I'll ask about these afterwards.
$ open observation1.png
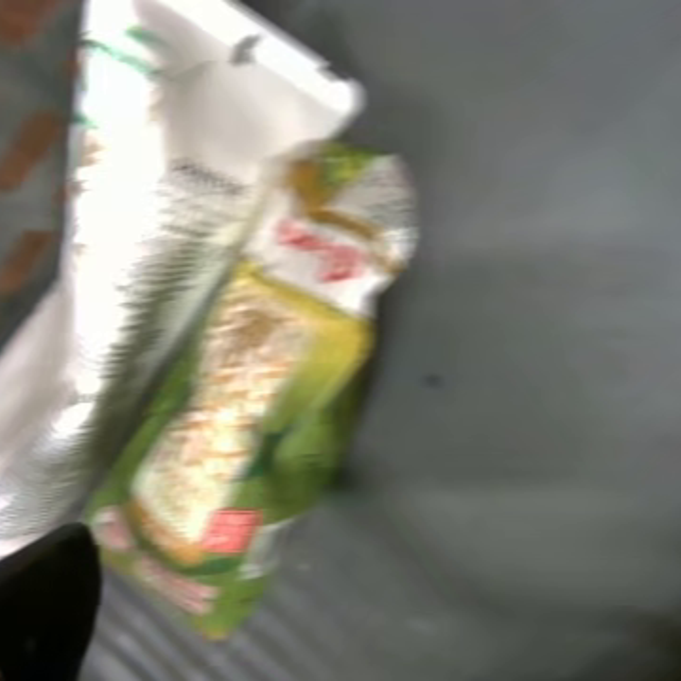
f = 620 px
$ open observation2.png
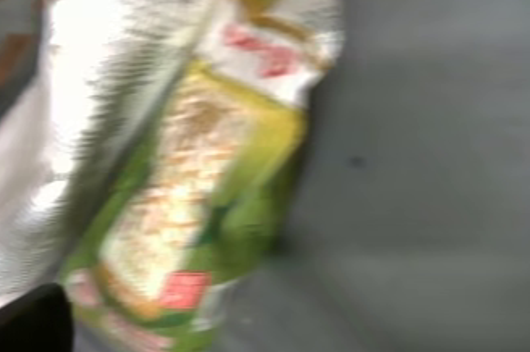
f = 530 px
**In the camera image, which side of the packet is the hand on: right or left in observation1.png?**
right

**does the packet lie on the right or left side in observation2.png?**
left

